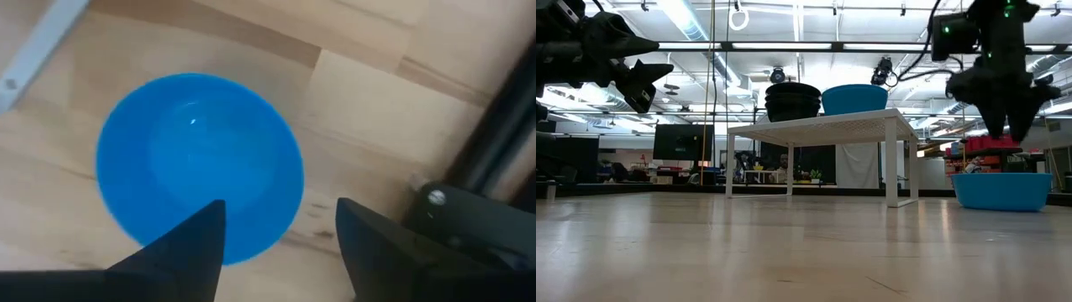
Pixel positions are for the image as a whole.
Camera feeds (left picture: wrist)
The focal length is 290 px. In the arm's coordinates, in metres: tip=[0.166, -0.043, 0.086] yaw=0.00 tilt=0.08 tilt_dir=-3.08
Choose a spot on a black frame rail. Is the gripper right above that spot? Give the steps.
Black frame rail: pixel (498, 133)
Spot straight below the gripper: (282, 141)
Error right in the image ≈ 0.139 m
Error up in the image ≈ 0.009 m
Image right, in the arm's axes = (cos(yaw), sin(yaw)) = (cos(0.00), sin(0.00)) = (1.000, 0.000)
Image up, in the arm's axes = (-sin(yaw), cos(yaw)) = (0.000, 1.000)
Move = error right · image right + error up · image up = 0.139 · (1.000, 0.000) + 0.009 · (0.000, 1.000) = (0.139, 0.009) m
Goal = tip + move = (0.166, -0.043) + (0.139, 0.009) = (0.305, -0.034) m
Length of the move = √(0.139² + 0.009²) = 0.139 m
Lined up (within 0.02 m)? 0.139 ≥ 0.02, so no
